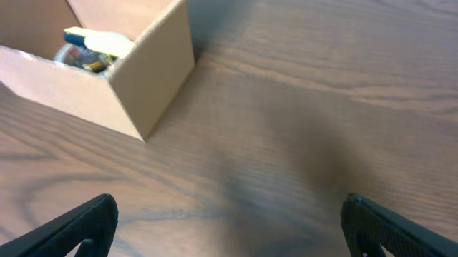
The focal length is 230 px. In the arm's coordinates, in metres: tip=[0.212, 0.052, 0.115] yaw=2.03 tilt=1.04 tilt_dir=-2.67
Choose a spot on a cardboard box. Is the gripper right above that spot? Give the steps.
Cardboard box: at (122, 99)
Going straight down, the gripper lands at: (228, 253)
Offset right in the image ~ -0.095 m
Offset up in the image ~ 0.113 m
Image right, in the arm's axes = (cos(yaw), sin(yaw)) = (cos(2.03), sin(2.03)) = (-0.443, 0.896)
Image up, in the arm's axes = (-sin(yaw), cos(yaw)) = (-0.896, -0.443)
Move = offset right * image right + offset up * image up = -0.095 * (-0.443, 0.896) + 0.113 * (-0.896, -0.443) = (-0.059, -0.135) m
Target = tip + move = (0.212, 0.052) + (-0.059, -0.135) = (0.153, -0.083) m
Distance to move = sqrt((-0.059)**2 + (-0.135)**2) = 0.147 m
Lined up (within 0.02 m)? 0.147 >= 0.02, so no
